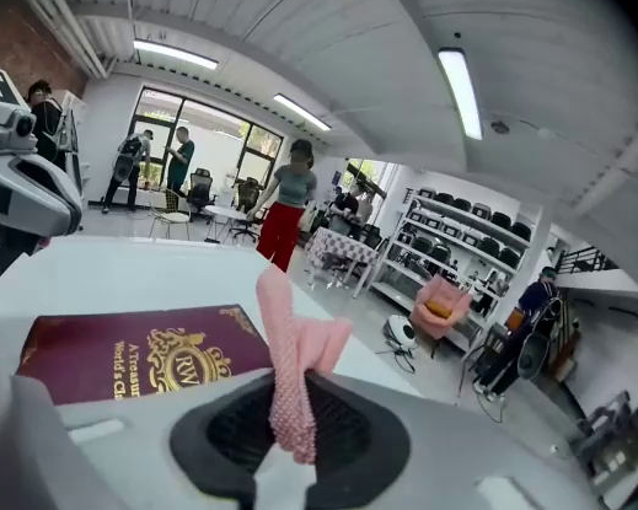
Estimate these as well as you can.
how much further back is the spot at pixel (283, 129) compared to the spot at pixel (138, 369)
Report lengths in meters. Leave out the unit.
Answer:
4.26
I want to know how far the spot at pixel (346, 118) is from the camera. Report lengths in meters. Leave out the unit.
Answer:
3.19
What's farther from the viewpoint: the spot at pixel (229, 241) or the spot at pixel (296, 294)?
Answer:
spot at pixel (229, 241)
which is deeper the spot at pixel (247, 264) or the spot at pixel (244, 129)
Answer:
spot at pixel (244, 129)
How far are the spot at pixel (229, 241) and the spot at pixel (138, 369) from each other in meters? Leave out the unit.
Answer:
3.50
